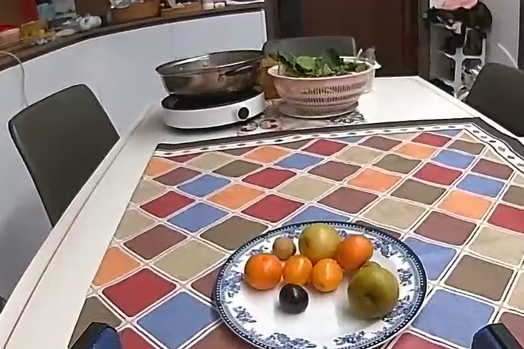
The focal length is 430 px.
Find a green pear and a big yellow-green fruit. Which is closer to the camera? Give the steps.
Green pear: at (372, 288), depth: about 37.8 cm
Big yellow-green fruit: at (317, 240), depth: about 45.0 cm
Compare the depths: 37.8 < 45.0
Closer to the camera: green pear
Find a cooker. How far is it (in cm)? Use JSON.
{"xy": [213, 110], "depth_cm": 90.0}
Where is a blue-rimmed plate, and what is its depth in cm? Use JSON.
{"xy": [264, 338], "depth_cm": 37.0}
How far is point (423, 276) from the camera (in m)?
0.424
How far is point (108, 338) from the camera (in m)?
0.104
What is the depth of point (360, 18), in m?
2.416
